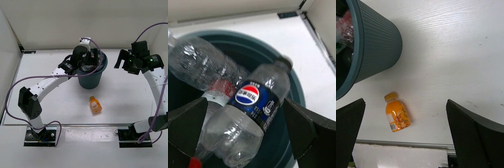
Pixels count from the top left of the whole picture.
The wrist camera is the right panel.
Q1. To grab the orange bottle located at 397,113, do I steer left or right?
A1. left

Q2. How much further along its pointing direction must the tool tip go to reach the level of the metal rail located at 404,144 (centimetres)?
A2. 7.0

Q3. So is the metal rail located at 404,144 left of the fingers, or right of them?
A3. left

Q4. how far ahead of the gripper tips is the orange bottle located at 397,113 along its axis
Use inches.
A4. 4.6

